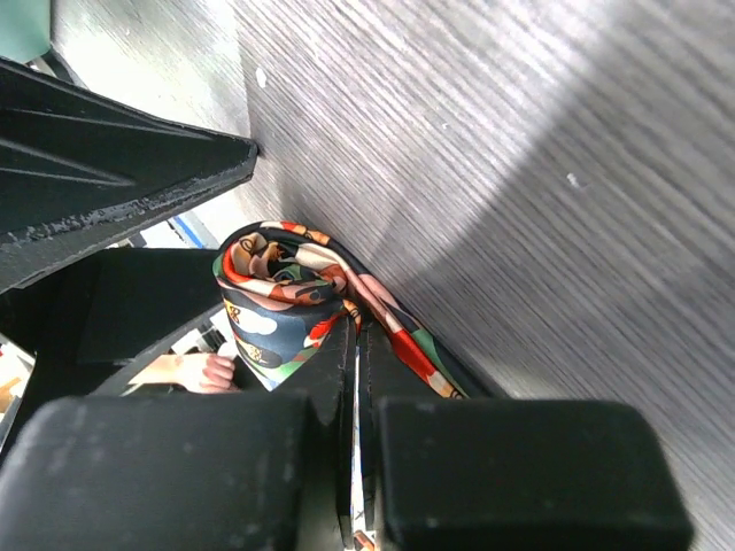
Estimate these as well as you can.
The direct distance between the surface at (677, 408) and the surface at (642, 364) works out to 0.009 metres.
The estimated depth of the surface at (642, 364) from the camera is 0.072 metres.
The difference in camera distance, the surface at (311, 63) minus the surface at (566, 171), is 0.030 metres.
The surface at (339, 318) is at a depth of 0.137 metres.
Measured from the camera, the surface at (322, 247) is 0.140 metres away.
